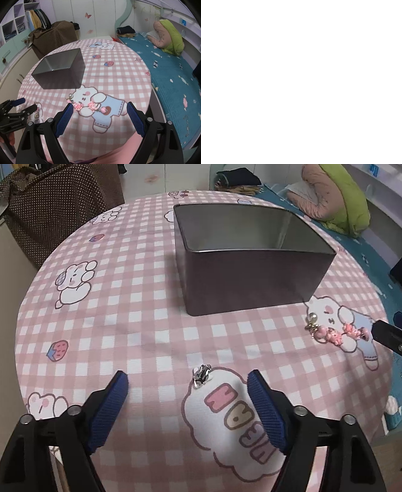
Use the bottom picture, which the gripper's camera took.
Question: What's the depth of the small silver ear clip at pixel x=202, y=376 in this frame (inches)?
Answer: Its depth is about 5.5 in.

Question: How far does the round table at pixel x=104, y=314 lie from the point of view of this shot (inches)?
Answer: Looks like 6.5 in.

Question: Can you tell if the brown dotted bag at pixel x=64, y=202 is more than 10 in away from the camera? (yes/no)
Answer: yes

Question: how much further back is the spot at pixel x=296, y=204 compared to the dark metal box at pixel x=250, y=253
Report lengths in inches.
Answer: 40.1 in farther.

